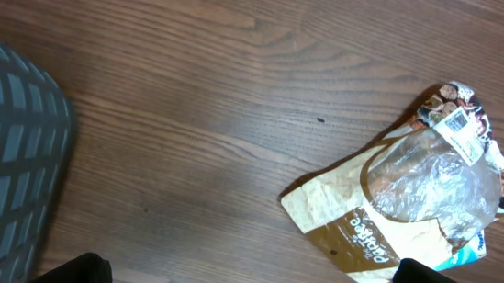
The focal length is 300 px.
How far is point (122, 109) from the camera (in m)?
0.297
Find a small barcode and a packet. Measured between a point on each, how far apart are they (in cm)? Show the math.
Small barcode: at (455, 122), depth ≈ 28.7 cm
Packet: at (407, 202), depth ≈ 28.0 cm
Difference in the image plane ≈ 9.2 cm
Depth difference = 28.7 − 28.0 = 0.7 cm
Total distance = √(difference in the image plane² + depth difference²) = √(9.2² + 0.7²) = 9.2 cm
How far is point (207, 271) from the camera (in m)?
0.318
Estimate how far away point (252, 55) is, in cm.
30.5
